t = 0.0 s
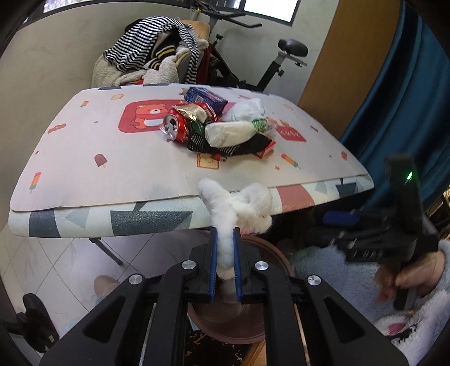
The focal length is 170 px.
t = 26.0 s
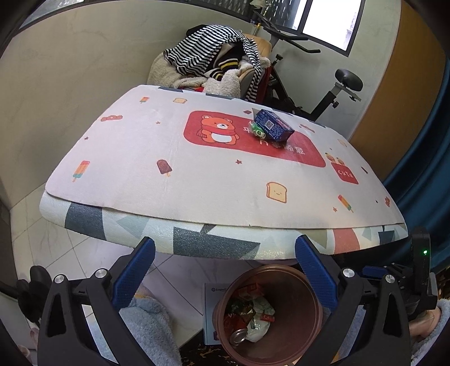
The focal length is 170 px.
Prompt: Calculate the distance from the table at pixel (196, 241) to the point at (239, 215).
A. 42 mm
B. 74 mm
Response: B

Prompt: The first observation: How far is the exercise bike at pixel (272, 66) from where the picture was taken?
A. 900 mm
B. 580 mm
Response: A

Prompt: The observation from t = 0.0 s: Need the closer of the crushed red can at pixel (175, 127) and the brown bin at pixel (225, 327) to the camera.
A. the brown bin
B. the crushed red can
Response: B

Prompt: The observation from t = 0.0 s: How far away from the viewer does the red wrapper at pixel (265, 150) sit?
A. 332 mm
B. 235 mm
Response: A

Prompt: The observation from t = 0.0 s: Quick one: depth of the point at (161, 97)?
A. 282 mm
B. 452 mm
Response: B

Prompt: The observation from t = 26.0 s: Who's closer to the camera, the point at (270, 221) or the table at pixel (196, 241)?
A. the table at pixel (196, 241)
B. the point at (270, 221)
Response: A

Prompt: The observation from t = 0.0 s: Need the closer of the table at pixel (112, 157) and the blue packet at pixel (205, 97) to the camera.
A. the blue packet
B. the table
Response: B

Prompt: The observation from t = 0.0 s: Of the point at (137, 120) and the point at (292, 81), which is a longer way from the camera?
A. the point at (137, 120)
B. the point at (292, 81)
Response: B

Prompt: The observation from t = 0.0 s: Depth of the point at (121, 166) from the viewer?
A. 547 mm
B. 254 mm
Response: B

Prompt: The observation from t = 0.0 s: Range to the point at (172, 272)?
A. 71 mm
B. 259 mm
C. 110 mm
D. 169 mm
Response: A

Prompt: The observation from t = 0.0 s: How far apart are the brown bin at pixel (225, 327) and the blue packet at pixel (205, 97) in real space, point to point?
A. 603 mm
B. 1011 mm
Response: A

